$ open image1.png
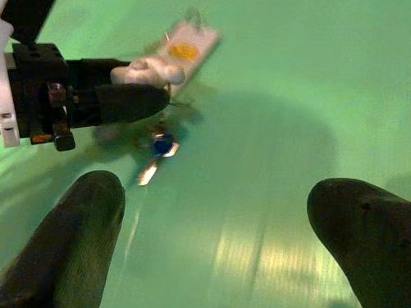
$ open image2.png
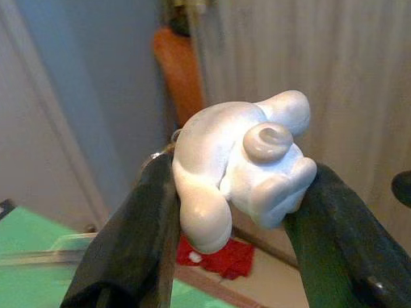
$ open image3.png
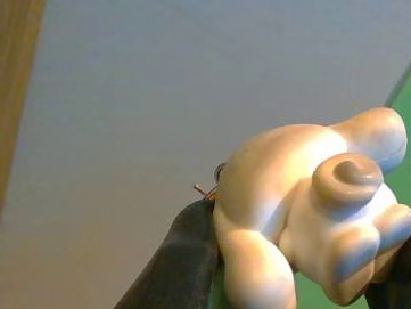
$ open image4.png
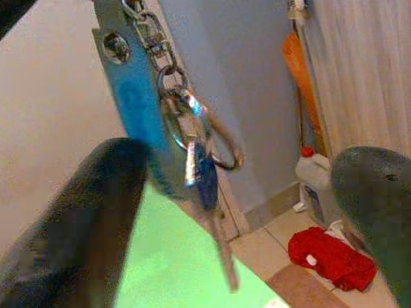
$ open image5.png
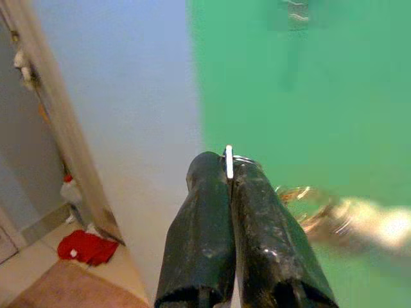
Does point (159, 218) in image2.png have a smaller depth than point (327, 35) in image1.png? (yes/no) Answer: Yes.
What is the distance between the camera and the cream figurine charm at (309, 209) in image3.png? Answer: 0.078 metres.
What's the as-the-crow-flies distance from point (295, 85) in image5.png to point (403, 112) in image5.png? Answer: 0.075 metres.
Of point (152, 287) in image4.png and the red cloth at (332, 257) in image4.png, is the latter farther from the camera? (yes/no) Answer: Yes.
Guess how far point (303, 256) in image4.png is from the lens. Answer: 1.068 metres.
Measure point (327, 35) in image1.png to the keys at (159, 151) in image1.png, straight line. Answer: 0.171 metres.
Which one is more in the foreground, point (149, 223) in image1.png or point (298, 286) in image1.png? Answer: Point (298, 286) in image1.png.
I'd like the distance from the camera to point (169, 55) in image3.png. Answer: 0.383 metres.
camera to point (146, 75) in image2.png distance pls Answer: 0.999 metres.
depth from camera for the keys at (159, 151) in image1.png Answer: 0.269 metres.
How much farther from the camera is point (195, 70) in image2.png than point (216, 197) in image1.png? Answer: 0.653 metres.
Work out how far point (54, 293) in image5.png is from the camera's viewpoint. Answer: 0.935 metres.
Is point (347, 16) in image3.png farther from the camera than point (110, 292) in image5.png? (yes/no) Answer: No.
